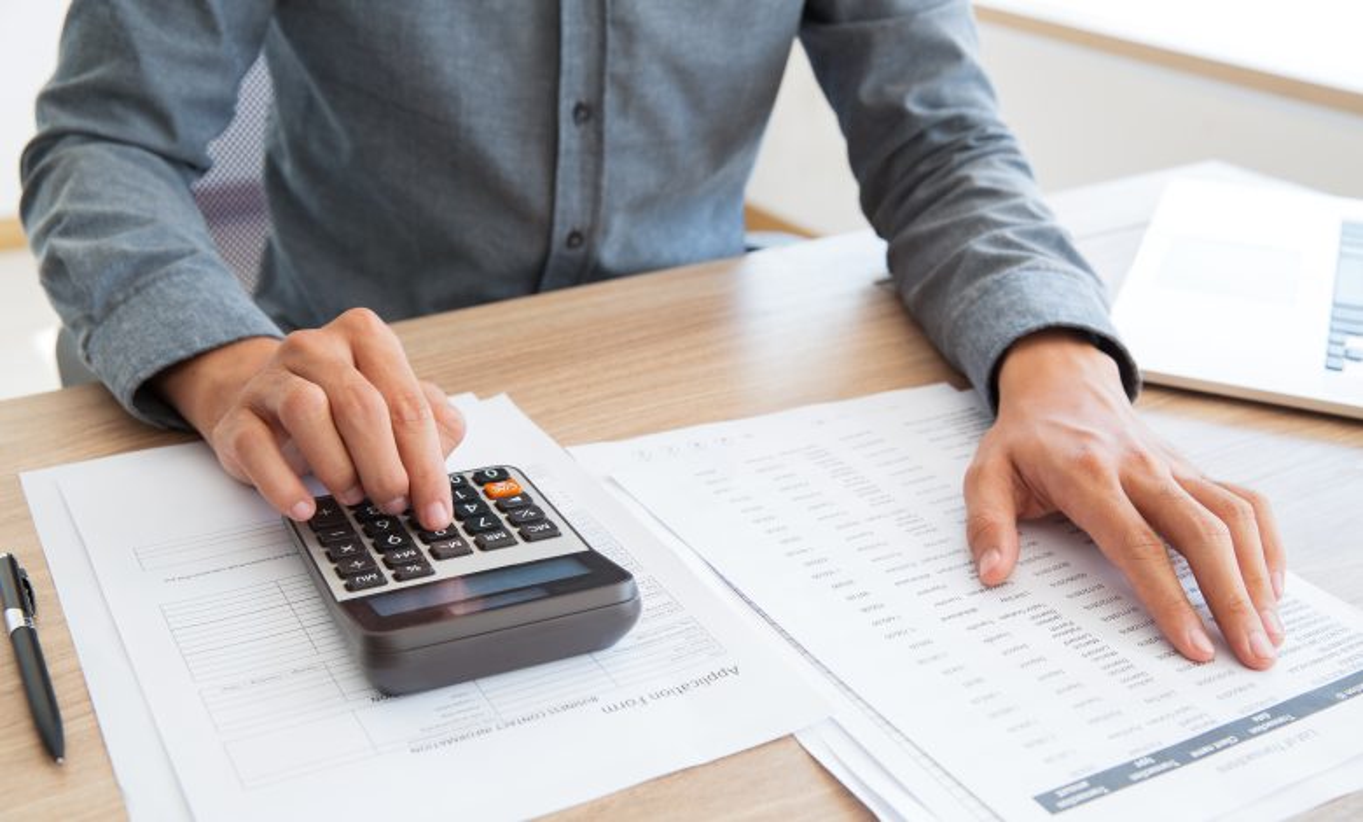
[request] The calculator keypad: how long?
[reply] About 10.5 centimeters.
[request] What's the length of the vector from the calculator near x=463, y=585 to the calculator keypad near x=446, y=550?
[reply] About 2.8 centimeters.
